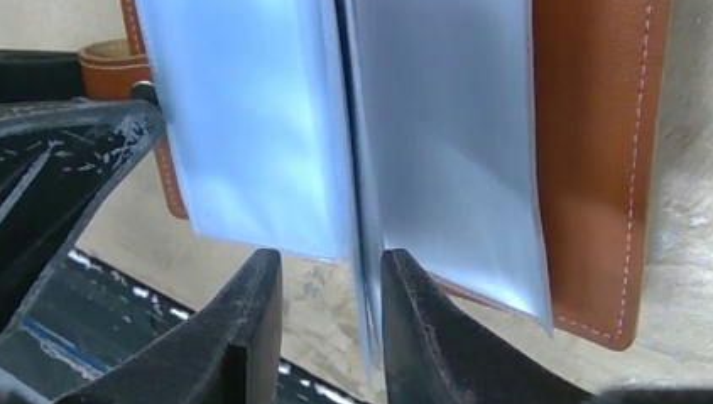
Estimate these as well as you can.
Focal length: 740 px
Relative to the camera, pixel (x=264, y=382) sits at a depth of 11.3cm.
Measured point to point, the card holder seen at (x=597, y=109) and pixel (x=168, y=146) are 14.1cm apart.
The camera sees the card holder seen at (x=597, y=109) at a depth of 16.3cm.
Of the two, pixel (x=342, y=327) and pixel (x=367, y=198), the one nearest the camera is pixel (x=367, y=198).
